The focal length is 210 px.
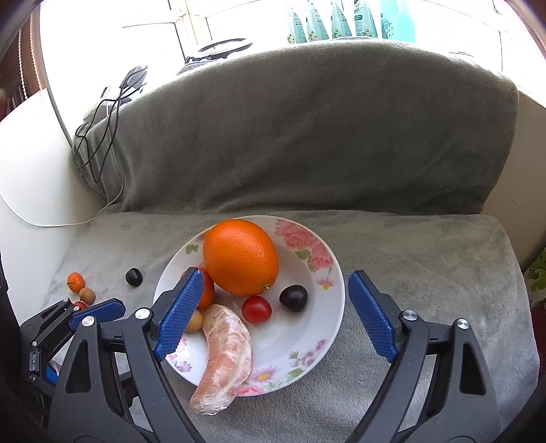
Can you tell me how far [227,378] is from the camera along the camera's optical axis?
4.05 inches

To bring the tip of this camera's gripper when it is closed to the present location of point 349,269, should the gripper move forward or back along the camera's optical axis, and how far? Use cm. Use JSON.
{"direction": "forward", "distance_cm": 6.2}

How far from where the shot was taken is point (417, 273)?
16.6 centimetres

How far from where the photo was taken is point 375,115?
17.6cm

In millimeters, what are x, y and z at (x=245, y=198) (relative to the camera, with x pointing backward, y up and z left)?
(-300, 24, 41)

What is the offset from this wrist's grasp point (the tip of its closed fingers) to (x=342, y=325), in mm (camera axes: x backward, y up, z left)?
(-25, -57, -57)

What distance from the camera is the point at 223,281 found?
0.167m

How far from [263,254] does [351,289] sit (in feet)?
0.257

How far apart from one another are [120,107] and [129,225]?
214 mm

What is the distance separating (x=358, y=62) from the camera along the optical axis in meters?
0.146

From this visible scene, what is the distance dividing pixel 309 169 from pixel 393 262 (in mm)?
141

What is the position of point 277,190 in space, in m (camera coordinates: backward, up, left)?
(-0.277, 0.033, -0.004)

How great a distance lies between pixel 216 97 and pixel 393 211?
0.257m

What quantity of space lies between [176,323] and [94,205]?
1.837 feet

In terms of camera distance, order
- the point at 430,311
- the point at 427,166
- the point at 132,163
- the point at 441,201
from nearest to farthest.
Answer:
the point at 430,311, the point at 427,166, the point at 441,201, the point at 132,163

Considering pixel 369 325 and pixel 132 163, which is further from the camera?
pixel 132 163

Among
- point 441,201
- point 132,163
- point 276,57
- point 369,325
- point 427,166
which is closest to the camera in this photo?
point 369,325

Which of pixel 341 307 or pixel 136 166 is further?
pixel 136 166

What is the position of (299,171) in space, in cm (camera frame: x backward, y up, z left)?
(-24.8, 5.3, -3.1)

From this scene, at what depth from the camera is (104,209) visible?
0.402 meters

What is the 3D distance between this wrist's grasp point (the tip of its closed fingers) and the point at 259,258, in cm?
3.5

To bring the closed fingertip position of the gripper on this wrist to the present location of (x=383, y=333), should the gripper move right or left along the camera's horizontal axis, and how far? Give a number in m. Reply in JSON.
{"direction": "right", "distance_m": 0.042}

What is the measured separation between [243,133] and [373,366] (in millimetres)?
267

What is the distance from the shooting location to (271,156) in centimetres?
24.4

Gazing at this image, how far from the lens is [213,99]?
206 mm

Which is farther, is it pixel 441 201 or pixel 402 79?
pixel 441 201

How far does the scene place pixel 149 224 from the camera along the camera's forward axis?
0.313 m
